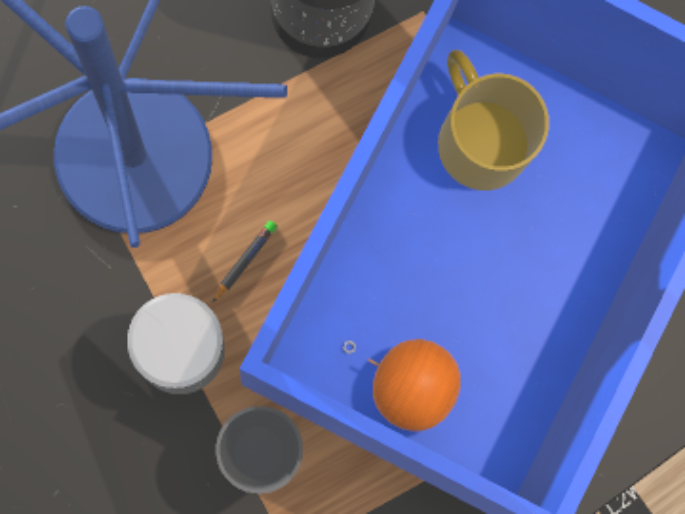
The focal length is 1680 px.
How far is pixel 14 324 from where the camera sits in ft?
4.631

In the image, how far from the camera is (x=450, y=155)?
139.7 cm

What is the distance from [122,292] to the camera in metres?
1.420

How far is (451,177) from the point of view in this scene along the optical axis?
1.444 m

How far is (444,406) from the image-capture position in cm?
135.5

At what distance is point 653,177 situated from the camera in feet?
4.768

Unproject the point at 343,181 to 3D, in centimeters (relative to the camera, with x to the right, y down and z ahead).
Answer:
(0.1, -5.5, 121.8)

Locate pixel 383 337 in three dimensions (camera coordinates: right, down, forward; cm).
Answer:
(3.5, 6.9, 142.3)

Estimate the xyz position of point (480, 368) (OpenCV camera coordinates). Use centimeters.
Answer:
(11.7, 9.5, 142.4)

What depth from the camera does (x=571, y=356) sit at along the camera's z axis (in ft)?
4.689

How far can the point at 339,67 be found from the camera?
1454 millimetres

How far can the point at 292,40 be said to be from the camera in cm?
142.8
